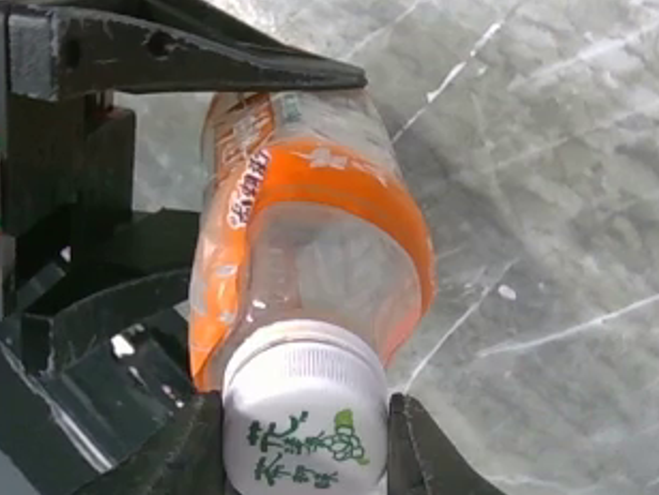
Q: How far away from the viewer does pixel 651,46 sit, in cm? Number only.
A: 34.0
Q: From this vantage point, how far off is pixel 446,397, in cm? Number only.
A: 39.3
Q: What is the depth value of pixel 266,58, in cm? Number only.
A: 26.4
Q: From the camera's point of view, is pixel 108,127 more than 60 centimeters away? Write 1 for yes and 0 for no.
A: 0
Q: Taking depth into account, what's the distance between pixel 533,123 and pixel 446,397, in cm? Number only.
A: 13.1
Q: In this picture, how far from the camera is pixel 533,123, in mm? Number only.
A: 361
